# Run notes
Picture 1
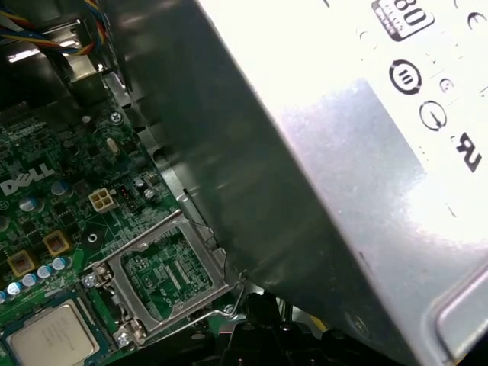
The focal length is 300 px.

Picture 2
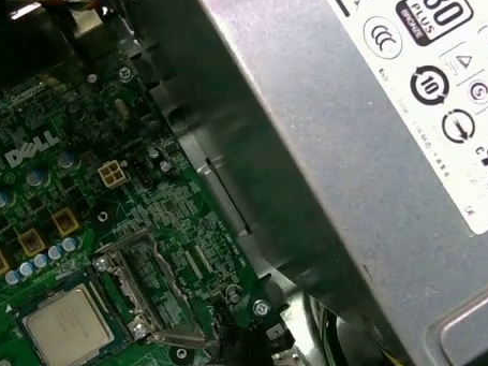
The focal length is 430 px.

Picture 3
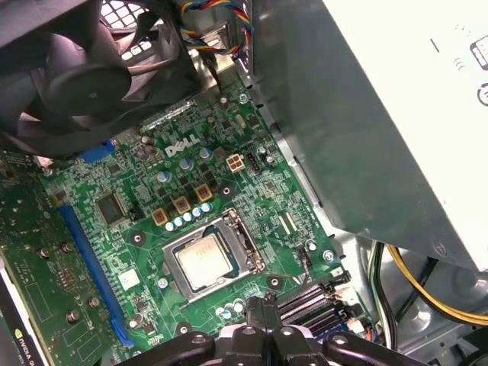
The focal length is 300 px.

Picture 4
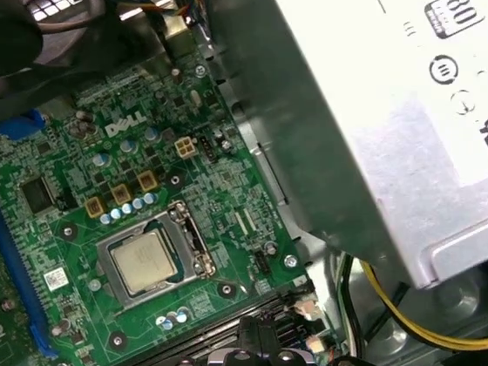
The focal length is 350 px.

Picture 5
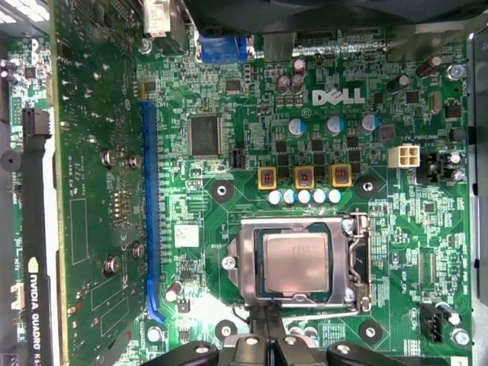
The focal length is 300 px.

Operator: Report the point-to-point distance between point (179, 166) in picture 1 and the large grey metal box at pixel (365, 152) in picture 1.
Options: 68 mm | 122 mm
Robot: 122 mm
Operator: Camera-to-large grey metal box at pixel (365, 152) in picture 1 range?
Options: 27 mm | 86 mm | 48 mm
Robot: 48 mm
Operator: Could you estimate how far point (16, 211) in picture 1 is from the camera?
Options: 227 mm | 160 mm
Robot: 160 mm
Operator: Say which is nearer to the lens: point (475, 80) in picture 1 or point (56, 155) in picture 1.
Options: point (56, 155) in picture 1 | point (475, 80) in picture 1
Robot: point (475, 80) in picture 1
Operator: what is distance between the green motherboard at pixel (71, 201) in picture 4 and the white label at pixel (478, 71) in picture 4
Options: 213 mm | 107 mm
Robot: 213 mm
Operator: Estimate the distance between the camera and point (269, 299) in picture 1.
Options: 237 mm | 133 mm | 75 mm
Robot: 133 mm
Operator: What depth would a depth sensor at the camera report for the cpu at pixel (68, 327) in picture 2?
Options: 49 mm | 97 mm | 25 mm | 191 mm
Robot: 191 mm
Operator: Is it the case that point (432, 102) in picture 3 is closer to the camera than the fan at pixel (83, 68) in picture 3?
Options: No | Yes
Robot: Yes
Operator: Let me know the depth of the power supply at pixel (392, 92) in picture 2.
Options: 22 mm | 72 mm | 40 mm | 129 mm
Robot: 72 mm
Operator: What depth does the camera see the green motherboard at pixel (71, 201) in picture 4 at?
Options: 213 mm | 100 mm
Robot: 213 mm
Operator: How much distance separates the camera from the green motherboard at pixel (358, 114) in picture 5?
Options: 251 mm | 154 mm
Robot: 154 mm
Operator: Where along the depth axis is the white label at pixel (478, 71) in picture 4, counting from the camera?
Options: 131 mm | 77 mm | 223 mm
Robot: 77 mm
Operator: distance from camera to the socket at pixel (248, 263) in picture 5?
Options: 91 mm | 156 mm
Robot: 156 mm
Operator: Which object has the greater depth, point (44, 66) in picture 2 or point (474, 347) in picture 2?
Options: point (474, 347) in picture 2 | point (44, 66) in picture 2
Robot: point (44, 66) in picture 2
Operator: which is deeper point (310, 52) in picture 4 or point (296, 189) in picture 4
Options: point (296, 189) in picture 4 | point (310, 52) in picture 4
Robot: point (296, 189) in picture 4
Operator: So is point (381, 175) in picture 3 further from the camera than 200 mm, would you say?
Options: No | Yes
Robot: No
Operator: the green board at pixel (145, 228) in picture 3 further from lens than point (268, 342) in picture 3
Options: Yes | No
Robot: Yes
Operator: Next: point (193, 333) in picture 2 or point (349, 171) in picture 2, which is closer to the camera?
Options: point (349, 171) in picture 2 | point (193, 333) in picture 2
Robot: point (349, 171) in picture 2
